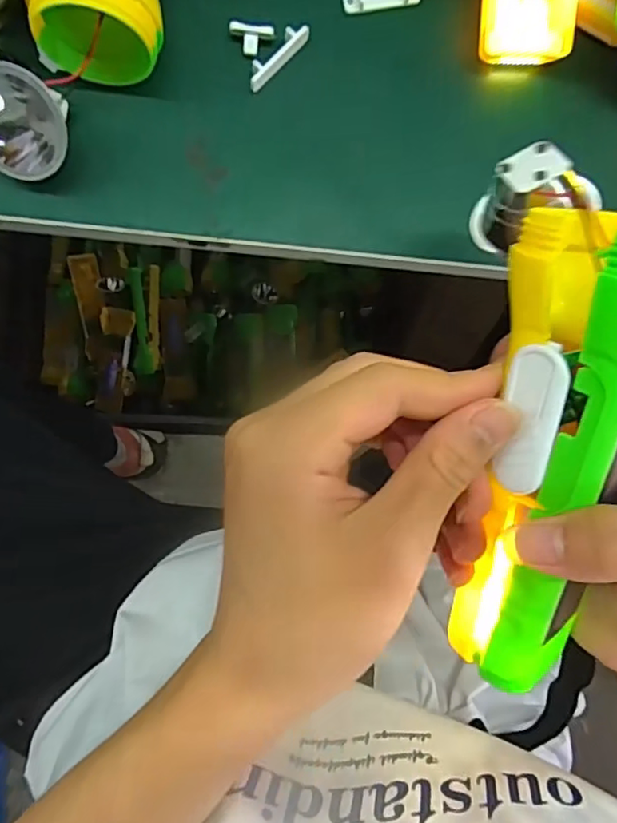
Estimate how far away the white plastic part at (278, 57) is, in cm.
26.6
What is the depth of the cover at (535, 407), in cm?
17.5
